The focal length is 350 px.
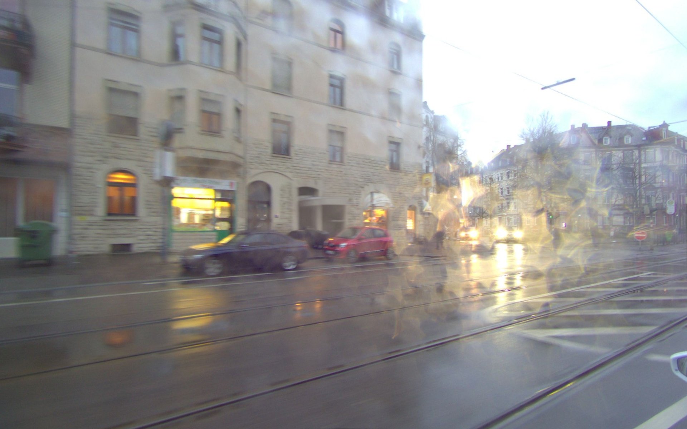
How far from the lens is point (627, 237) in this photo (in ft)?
76.0

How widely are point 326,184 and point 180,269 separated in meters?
11.6

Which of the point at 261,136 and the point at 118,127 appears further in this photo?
the point at 261,136

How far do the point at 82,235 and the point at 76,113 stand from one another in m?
4.93

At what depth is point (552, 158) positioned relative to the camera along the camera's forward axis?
38.1 metres

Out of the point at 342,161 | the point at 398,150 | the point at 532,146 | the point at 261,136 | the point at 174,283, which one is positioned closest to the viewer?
the point at 174,283

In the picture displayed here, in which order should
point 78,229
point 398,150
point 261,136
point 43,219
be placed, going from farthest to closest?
point 398,150
point 261,136
point 78,229
point 43,219

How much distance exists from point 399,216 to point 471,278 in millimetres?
16231

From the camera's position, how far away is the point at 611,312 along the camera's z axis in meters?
23.1

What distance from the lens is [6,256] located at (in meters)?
13.2

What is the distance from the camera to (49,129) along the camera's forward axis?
46.8 feet

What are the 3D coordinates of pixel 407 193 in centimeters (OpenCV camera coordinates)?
(450, -166, 2595)

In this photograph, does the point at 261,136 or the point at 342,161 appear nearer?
the point at 261,136

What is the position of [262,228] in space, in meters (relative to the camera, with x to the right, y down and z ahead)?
(-4.70, 0.61, 19.83)

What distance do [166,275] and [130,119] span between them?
29.0 ft

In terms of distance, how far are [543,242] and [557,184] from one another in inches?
334

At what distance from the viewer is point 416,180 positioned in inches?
1044

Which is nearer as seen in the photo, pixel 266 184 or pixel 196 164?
pixel 196 164

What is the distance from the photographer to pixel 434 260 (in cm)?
1535

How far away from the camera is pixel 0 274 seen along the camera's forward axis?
32.2ft

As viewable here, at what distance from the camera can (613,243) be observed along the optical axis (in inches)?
928

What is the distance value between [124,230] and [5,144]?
4.99 meters

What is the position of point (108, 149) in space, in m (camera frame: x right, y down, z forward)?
(-10.40, -2.84, 15.40)
